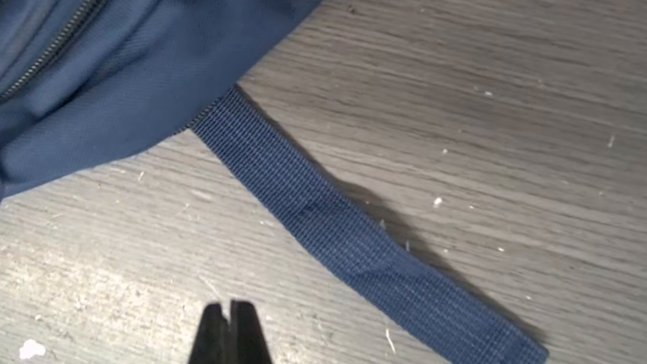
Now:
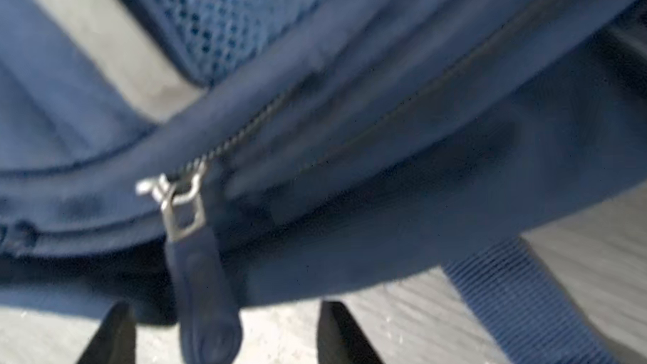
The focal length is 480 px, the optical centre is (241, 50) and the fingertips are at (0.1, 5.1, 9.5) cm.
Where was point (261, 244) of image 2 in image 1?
[25, 133]
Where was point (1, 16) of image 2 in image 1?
out of view
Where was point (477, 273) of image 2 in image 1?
[238, 150]
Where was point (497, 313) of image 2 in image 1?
[258, 179]
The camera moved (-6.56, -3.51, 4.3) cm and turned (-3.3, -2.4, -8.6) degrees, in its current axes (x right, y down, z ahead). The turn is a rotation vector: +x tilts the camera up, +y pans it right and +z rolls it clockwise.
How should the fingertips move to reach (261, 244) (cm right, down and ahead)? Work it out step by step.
In image 1: (25, 133)
Lens distortion: small
Corrected for the turn = (25, 133) rotated by (3.3, 2.4, 8.6) degrees = (42, 73)
Disparity in x = 42 - 261 = -219 px
Pixels from centre = 42 - 241 = -199 px
Depth = (focal length * move right - pixels from centre * move ahead) / disparity = (480 * (-6.56) - (-199) * 4.3) / (-219) = (-3148.8 - (-855.7)) / (-219) = -2293.1 / (-219) = 10.5 cm
Right of the camera: about 0.5 cm
Down from the camera: about 4.0 cm
From the fingertips = (right, down, depth) - fingertips = (0.5, 4.0, 10.5) - (0.1, 5.1, 9.5) = (0.4, -1.1, 1.0) cm
Between the fingers? maybe
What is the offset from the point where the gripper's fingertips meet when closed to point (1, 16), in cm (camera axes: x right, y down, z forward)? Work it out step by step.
In image 1: out of view, so can't triangulate
Estimated depth: about 8.0 cm
Right of the camera = (x - centre x) * depth / focal length = (1 - 241) * 8.0 / 480 = -4.0 cm
Down from the camera = (y - centre y) * depth / focal length = (16 - 50) * 8.0 / 480 = -0.6 cm
From the fingertips = (right, down, depth) - fingertips = (-4.0, -0.6, 8.0) - (0.1, 5.1, 9.5) = (-4.1, -5.7, -1.5) cm
Between the fingers? no
